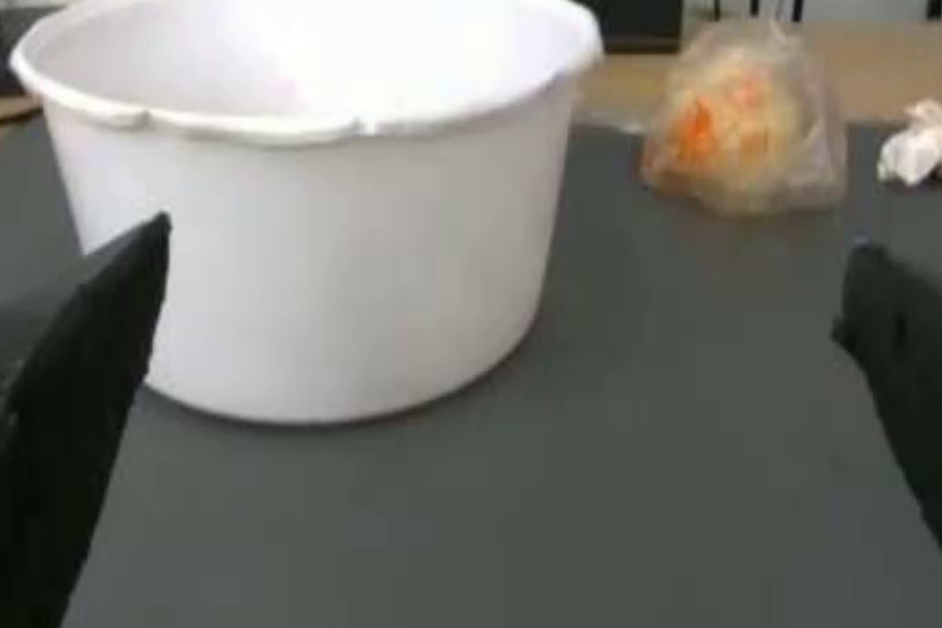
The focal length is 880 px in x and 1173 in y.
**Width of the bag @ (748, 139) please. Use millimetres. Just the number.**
91

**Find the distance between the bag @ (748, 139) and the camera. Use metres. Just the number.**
0.441

